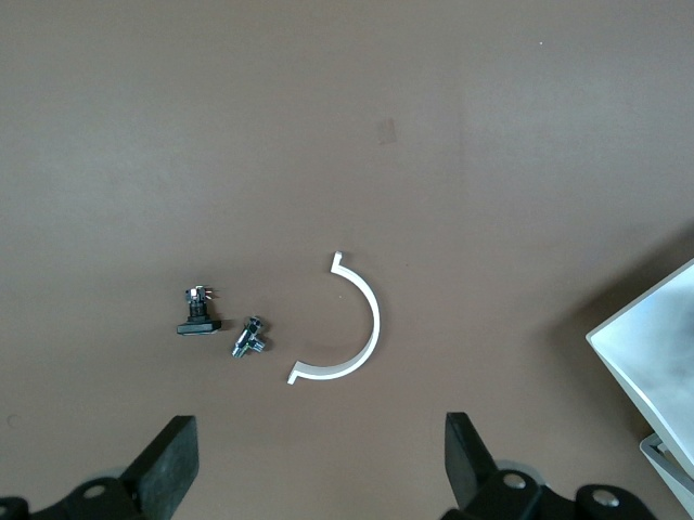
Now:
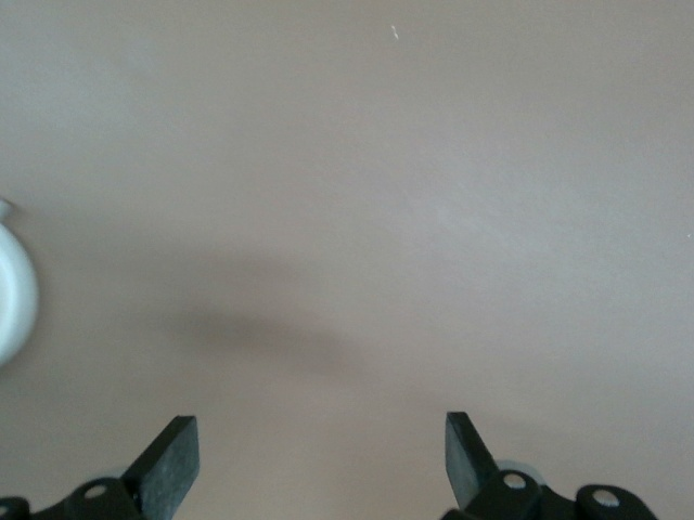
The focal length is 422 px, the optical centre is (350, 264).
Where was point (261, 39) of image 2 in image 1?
[456, 84]
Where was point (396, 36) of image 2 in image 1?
[543, 41]
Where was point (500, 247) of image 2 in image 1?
[663, 150]
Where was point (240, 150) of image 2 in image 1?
[467, 160]
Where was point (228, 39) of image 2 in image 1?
[435, 94]
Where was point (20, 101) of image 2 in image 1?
[325, 188]
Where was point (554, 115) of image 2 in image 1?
[675, 41]
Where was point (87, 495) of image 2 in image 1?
on the gripper
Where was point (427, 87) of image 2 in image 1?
[575, 65]
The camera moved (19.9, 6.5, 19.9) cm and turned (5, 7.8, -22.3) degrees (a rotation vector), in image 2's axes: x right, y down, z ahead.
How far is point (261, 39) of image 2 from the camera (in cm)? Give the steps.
Same point in image 1: (456, 84)
Lens distortion: small
With the camera's turn undone = (456, 84) rotated by (-5, -7.8, 22.3) degrees = (445, 169)
Parallax in x = 445 − 261 = 184 px
Pixels from centre = 445 − 350 = 95 px
Depth = (focal length × move right − pixels from centre × move ahead) ÷ parallax = (422 × 19.9 − 95 × 19.9) ÷ 184 = (8397.8 − 1890.5) ÷ 184 = 6507.3 ÷ 184 = 35.4 cm
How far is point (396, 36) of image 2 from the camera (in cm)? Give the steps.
Same point in image 1: (543, 41)
Lens distortion: small
With the camera's turn undone = (543, 41) rotated by (-5, -7.8, 22.3) degrees = (529, 167)
Parallax in x = 529 − 396 = 133 px
Pixels from centre = 529 − 350 = 179 px
Depth = (focal length × move right − pixels from centre × move ahead) ÷ parallax = (422 × 19.9 − 179 × 19.9) ÷ 133 = (8397.8 − 3562.1) ÷ 133 = 4835.7 ÷ 133 = 36.4 cm
